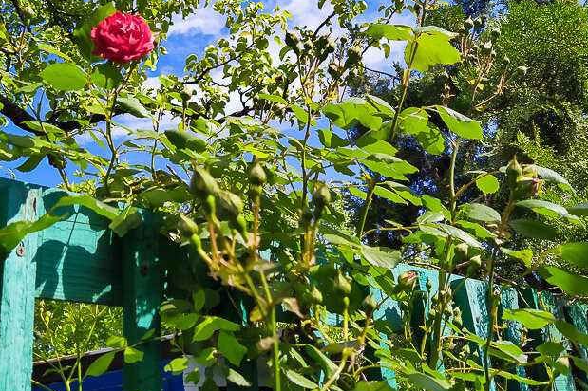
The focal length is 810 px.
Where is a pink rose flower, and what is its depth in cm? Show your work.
Location: (122, 38)
Opposite edges: (91, 38), (152, 37)
Size in pixels = sqrt((152 - 91)**2 + (38 - 37)**2) = 61 px
True size ~ 6.5 cm
Depth = focal length * true size / size in pixels = 810 * 6.5 / 61 = 86.3 cm
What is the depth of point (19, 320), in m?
0.807
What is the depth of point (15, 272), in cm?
81.5
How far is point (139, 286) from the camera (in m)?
0.915
